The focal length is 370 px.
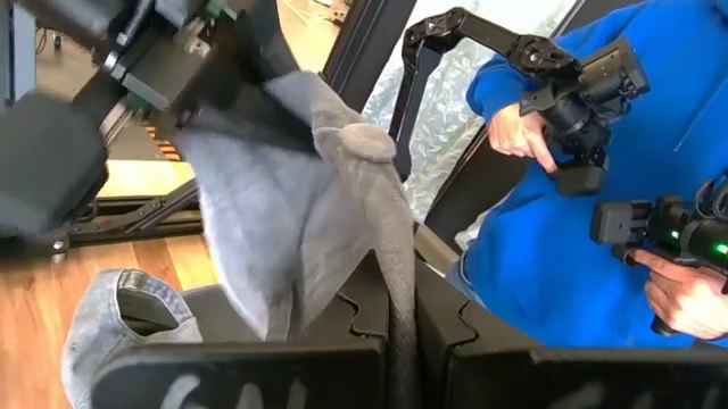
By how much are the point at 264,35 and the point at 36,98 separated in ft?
0.293

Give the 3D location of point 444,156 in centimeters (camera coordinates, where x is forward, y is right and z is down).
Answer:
(236.0, 49.7, -32.7)

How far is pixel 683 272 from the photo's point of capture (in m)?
0.473

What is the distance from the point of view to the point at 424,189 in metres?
2.469

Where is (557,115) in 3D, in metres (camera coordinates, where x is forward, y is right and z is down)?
(0.516, 0.270, -0.130)

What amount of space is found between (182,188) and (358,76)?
29.2 cm

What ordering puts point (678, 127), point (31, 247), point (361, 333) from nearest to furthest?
point (361, 333) → point (31, 247) → point (678, 127)

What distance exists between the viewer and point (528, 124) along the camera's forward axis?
0.574 m

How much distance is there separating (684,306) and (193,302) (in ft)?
2.047

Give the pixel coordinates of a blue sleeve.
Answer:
(497,88)

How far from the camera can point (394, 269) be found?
90 mm

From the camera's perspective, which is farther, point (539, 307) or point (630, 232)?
point (539, 307)

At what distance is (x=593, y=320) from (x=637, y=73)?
42.4 centimetres

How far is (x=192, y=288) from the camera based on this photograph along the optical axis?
19.93 inches

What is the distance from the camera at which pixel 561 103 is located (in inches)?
20.04

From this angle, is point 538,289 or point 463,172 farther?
point 463,172

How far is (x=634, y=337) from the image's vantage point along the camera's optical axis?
631mm

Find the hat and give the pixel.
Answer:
(98, 323)

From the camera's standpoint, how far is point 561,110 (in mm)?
512
